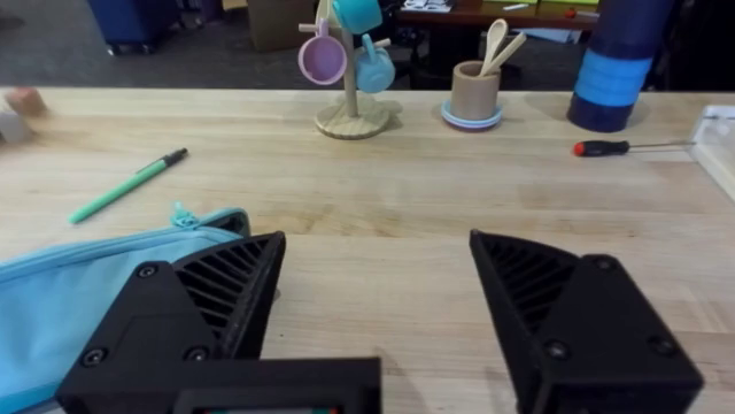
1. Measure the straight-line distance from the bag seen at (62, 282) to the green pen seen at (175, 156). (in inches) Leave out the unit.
10.3
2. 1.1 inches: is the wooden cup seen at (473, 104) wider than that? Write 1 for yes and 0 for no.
1
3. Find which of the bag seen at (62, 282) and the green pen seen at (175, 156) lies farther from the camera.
green pen
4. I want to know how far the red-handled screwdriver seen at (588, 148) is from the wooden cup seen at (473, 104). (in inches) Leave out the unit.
5.7
